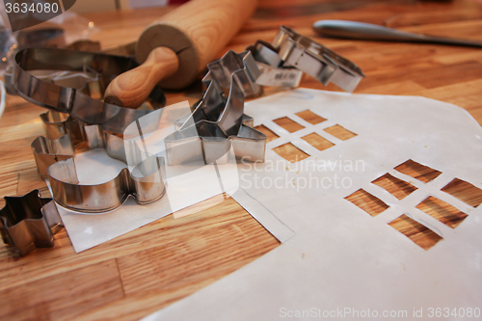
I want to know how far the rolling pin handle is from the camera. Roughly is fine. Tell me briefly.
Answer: Estimated at 321mm.
